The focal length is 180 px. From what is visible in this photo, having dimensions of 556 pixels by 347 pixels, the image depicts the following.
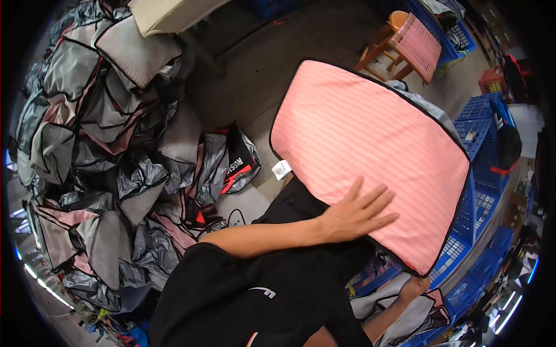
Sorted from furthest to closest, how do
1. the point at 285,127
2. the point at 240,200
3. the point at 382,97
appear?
the point at 240,200 → the point at 285,127 → the point at 382,97

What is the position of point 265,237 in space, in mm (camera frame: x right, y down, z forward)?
(-24, 132, 340)

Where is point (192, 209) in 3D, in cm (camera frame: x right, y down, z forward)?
(-52.2, 23.1, 98.0)

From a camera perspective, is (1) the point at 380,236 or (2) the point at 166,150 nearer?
(1) the point at 380,236

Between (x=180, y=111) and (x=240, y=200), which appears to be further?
(x=240, y=200)

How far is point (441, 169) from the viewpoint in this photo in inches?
11.00

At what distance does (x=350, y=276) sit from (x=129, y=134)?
3.206ft

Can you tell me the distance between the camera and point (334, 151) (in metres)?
0.41

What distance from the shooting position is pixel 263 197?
44.39 inches

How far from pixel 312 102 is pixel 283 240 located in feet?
1.12

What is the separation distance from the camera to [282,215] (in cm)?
44.9

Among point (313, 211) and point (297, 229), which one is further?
point (313, 211)

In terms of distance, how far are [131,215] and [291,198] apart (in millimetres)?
774

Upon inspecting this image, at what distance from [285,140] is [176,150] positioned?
0.60 m

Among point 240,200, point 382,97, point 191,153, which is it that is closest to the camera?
point 382,97

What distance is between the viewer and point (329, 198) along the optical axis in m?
0.39

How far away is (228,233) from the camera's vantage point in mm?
347

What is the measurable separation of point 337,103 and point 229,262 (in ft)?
1.41

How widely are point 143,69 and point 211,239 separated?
1.999 ft

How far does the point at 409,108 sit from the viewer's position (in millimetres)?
329

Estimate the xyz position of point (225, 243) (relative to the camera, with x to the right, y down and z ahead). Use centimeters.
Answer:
(-11.0, 15.0, 33.7)

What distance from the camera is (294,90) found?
18.52 inches

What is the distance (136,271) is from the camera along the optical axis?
64.0 cm
